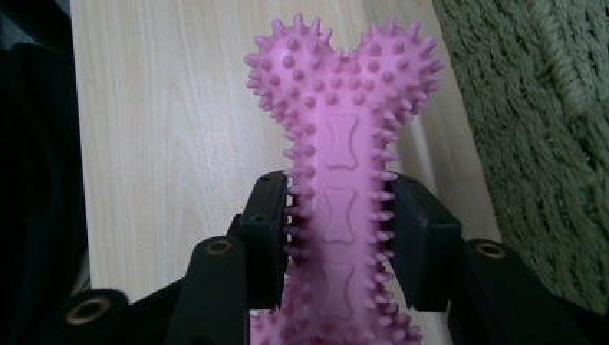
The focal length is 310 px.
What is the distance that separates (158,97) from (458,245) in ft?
0.66

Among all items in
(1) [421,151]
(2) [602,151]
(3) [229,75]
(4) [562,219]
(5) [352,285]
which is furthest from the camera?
(3) [229,75]

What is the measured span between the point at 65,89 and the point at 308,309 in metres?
0.35

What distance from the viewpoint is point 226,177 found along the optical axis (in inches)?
7.62

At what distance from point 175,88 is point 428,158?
0.17 m

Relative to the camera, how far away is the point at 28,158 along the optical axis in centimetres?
26.7

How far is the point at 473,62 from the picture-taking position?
0.17 meters

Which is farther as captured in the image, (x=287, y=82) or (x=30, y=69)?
(x=30, y=69)

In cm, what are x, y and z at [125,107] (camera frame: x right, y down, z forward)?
(-12.0, -4.4, 20.9)

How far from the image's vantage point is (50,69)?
312 mm

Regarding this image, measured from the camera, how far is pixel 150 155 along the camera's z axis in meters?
0.20

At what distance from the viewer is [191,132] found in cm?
20.0

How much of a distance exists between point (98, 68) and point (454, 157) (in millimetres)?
241

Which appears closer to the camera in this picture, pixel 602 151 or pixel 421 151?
pixel 602 151

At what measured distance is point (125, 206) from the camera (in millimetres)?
198

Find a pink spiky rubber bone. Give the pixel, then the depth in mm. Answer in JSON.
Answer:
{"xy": [343, 151], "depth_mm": 75}

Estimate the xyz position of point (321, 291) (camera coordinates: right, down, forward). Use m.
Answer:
(0.004, 0.028, 0.074)

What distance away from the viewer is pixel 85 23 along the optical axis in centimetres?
22.2
